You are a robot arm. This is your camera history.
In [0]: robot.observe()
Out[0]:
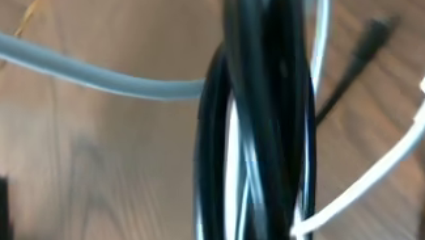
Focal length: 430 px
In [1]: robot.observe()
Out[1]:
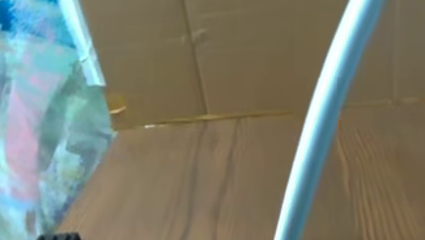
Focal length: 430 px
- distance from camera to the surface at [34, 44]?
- It's roughly 0.918 meters from the lens.
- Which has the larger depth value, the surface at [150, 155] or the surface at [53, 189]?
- The surface at [53, 189] is the more distant one.
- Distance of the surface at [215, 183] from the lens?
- Roughly 0.706 meters from the viewpoint.
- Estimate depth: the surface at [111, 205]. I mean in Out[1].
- Depth: 0.705 meters.
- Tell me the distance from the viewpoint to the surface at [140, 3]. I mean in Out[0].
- Roughly 0.493 meters from the viewpoint.
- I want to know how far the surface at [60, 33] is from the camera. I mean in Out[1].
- That's 0.896 meters.
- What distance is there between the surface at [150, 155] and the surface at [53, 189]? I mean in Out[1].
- About 0.391 meters apart.
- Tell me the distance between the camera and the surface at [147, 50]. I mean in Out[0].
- Estimated at 0.436 meters.
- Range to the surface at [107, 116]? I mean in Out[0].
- 0.452 meters or so.
